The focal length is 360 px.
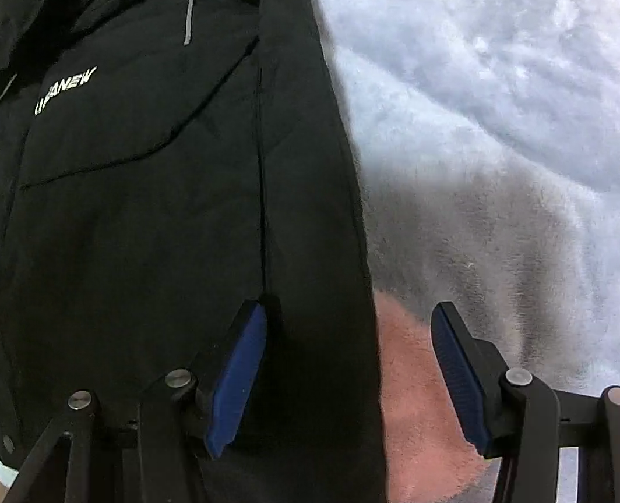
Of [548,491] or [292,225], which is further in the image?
[292,225]

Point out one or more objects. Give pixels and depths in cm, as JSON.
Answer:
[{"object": "blanket", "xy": [557, 92], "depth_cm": 14.1}, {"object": "jacket", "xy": [131, 156], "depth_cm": 17.0}]

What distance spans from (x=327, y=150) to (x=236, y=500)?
168 millimetres

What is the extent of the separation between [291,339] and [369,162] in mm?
87

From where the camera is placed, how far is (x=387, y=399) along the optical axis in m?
0.15

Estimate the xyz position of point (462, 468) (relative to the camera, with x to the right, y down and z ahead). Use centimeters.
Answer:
(6.6, 10.3, 13.3)

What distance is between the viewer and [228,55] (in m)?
0.17

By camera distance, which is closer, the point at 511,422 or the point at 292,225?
the point at 511,422

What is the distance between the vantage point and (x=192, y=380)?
0.08m

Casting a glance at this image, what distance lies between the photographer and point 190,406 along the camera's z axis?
0.253 ft

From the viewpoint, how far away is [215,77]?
16.5 cm

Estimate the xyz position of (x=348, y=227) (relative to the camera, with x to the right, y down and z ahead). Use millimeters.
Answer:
(16, -10, 145)

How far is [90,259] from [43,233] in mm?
53

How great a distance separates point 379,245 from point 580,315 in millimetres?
102

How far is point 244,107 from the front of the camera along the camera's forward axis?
161 mm

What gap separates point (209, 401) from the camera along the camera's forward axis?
0.249ft

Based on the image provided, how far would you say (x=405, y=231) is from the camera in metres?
0.15
